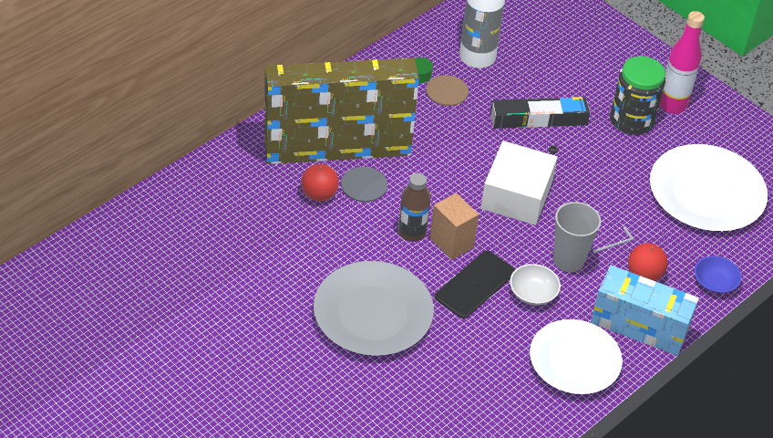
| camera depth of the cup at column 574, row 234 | 2.8 meters |
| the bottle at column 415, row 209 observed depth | 2.9 meters |
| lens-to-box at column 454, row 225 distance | 2.9 meters |
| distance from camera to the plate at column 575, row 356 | 2.8 meters |
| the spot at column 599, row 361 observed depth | 2.8 meters |
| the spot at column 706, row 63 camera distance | 4.6 meters |
